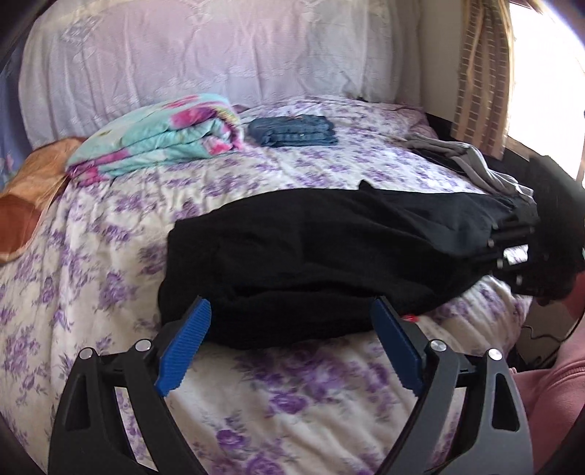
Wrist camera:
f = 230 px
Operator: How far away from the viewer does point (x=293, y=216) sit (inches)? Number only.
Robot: 8.7
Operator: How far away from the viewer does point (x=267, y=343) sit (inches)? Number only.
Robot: 5.3
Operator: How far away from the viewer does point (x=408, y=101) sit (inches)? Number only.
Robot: 36.5
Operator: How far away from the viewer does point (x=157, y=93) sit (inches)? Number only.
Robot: 22.8
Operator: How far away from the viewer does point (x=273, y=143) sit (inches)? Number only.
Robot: 21.7
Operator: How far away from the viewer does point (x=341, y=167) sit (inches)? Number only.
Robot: 18.2
